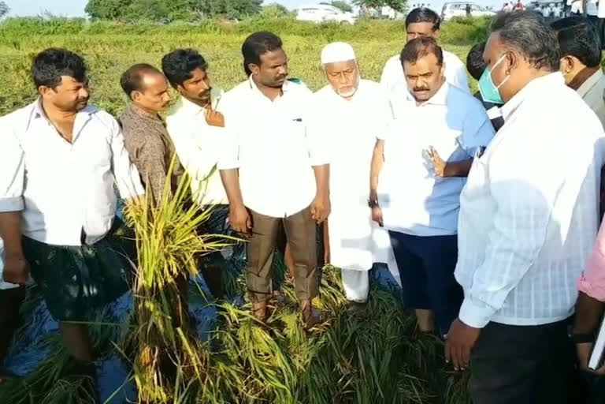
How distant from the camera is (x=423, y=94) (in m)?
2.38

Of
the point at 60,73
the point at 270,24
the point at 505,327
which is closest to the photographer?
the point at 505,327

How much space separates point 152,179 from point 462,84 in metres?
1.81

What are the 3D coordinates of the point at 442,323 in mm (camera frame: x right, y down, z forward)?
(640, 557, 2535)

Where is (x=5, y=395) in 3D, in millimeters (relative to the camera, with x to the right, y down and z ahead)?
(-1331, 865, 2477)

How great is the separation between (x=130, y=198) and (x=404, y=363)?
4.97 ft

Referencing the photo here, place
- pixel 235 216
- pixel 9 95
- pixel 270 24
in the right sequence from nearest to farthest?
pixel 235 216 < pixel 9 95 < pixel 270 24

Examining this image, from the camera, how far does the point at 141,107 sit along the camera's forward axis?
9.03ft

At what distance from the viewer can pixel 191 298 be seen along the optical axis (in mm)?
3189

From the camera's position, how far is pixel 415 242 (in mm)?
2525

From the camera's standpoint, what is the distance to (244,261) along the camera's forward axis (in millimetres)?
3732

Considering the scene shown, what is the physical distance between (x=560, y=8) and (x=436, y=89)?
22.8 m

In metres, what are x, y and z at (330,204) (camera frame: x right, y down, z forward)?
(0.15, 0.02, 3.02)

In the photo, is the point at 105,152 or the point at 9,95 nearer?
the point at 105,152

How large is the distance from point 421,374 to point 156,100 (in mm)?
1837

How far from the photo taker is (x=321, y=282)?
133 inches

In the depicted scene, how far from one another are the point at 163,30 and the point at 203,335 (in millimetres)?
23975

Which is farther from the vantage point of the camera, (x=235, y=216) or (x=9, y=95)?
(x=9, y=95)

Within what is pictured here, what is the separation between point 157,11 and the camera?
152ft

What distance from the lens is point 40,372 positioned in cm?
262

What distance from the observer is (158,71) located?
2734 millimetres

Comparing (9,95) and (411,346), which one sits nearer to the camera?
(411,346)

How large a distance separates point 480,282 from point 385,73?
2.12 metres
